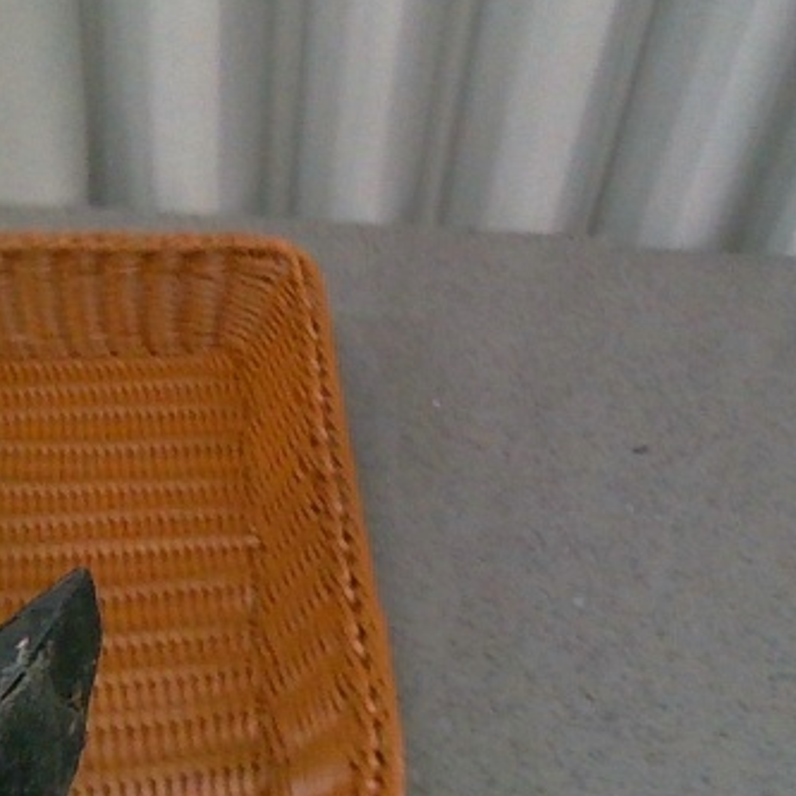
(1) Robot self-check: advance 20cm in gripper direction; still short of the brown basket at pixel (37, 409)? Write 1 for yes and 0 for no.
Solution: 1
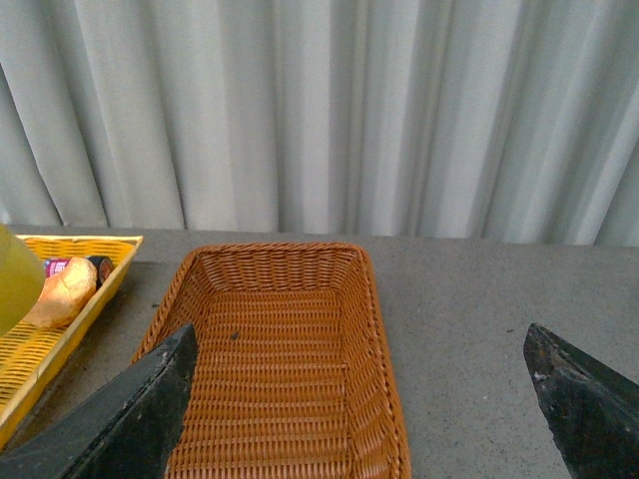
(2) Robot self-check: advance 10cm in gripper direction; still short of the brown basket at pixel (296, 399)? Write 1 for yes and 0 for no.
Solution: 1
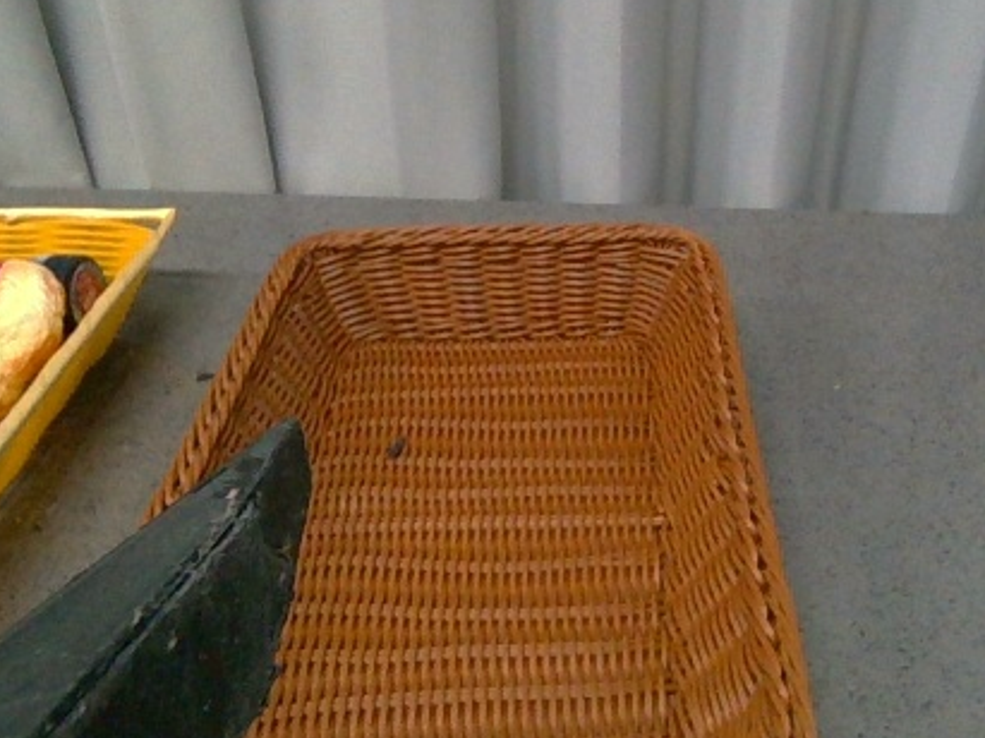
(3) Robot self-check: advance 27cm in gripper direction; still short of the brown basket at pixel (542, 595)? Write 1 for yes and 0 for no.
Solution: 0
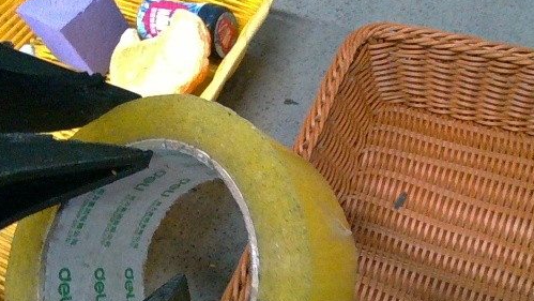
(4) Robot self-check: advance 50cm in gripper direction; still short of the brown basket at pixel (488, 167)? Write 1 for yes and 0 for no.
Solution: 0
